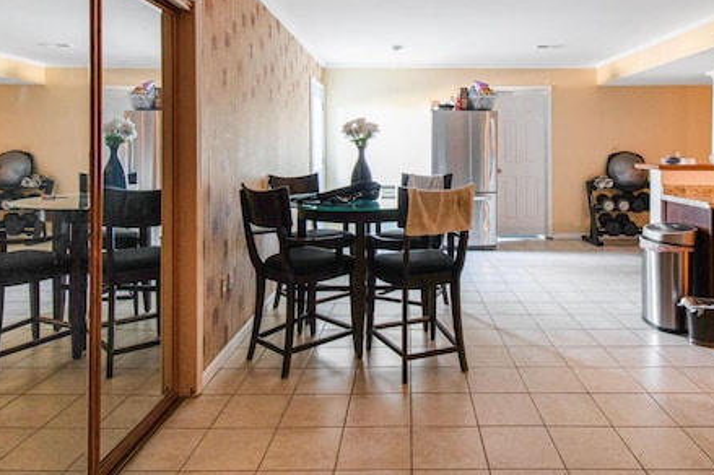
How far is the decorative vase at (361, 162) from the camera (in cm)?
332.1
